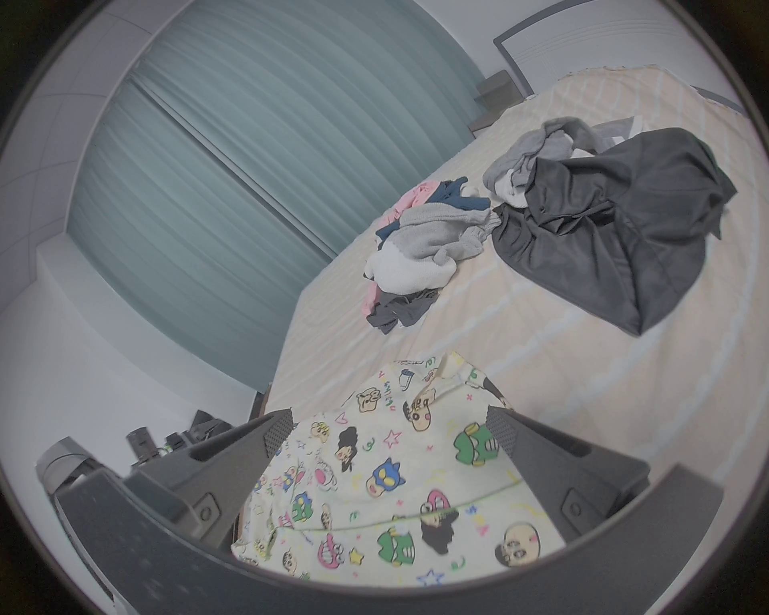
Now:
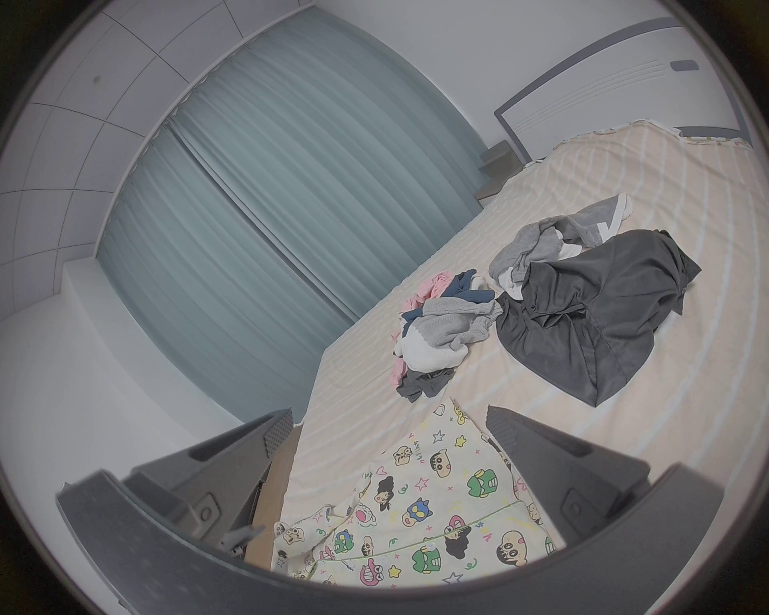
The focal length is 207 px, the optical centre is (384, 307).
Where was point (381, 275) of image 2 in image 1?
[363, 210]
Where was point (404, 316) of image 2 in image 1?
[379, 234]
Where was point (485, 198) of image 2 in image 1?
[479, 130]
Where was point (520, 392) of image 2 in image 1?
[528, 315]
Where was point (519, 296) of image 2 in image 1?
[522, 202]
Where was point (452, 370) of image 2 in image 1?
[435, 292]
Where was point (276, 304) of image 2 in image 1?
[249, 246]
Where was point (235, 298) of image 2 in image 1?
[205, 245]
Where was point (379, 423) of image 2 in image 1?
[347, 361]
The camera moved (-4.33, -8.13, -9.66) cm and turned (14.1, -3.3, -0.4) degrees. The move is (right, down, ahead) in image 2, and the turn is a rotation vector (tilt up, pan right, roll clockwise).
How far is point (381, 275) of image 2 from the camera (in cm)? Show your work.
Same point in image 1: (363, 210)
Lens distortion: small
With the camera's turn undone = (363, 210) rotated by (-14.1, 3.3, 0.4) degrees = (377, 267)
Shift in y = 267 - 275 = -8 px, too small to triangulate
Depth: about 151.7 cm
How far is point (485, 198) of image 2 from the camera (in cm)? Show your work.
Same point in image 1: (479, 130)
Lens distortion: too large to triangulate
Depth: about 134.0 cm
